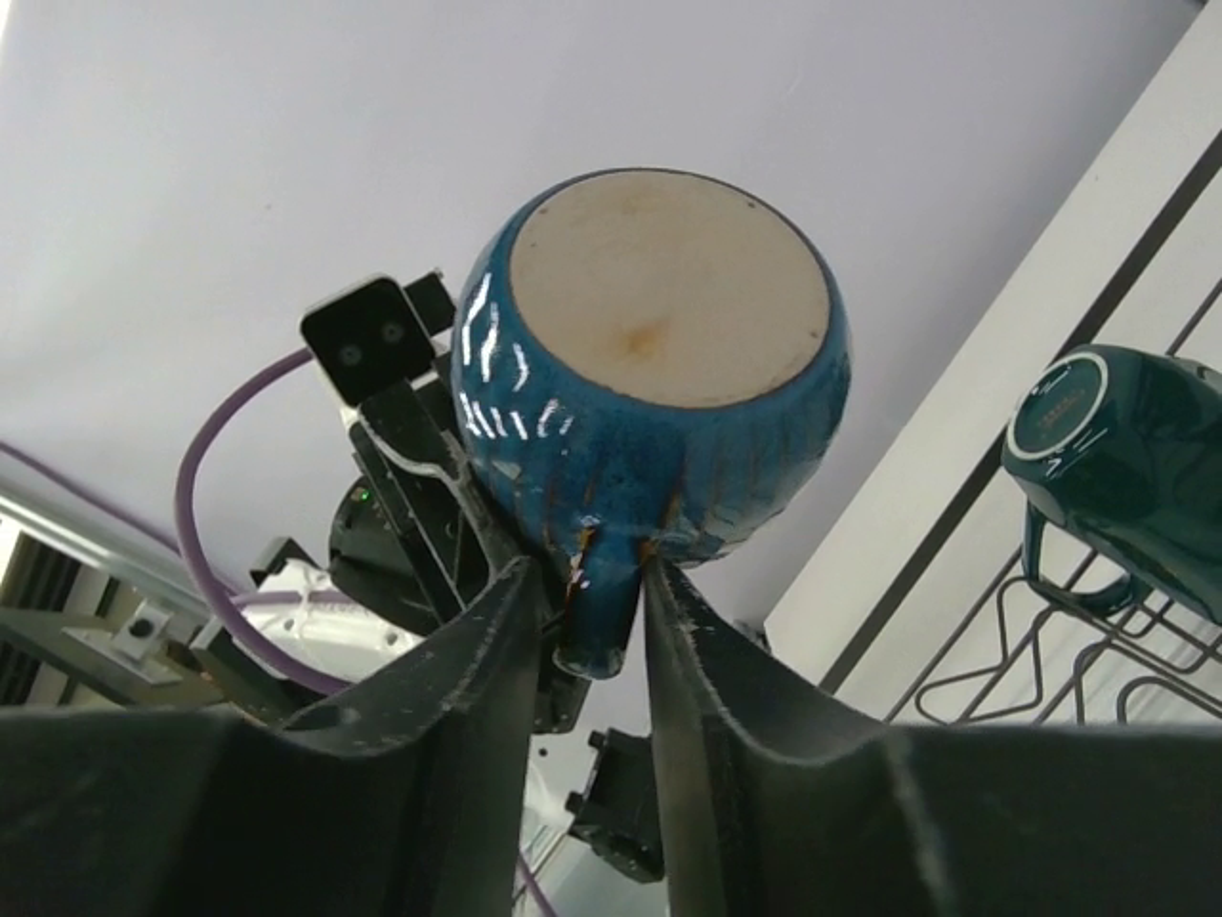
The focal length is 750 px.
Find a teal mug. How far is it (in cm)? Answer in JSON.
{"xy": [1114, 440], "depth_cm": 27.4}
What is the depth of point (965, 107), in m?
0.669
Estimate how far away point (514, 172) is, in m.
0.711
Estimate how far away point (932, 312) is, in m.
0.727
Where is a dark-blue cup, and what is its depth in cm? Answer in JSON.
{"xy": [652, 358], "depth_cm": 13.5}
